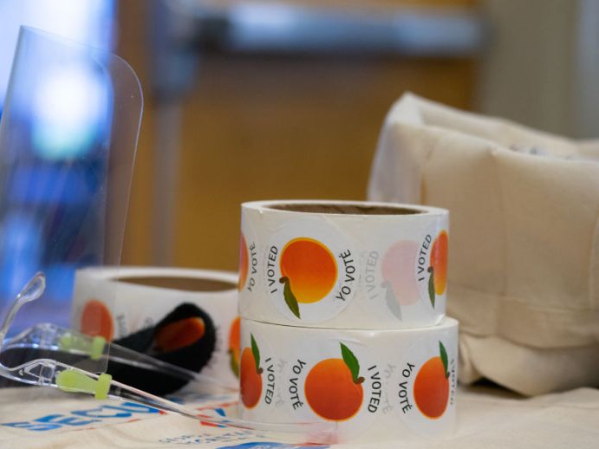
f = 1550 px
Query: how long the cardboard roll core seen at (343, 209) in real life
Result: 0.078 m
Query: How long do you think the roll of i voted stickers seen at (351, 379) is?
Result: 0.098 m
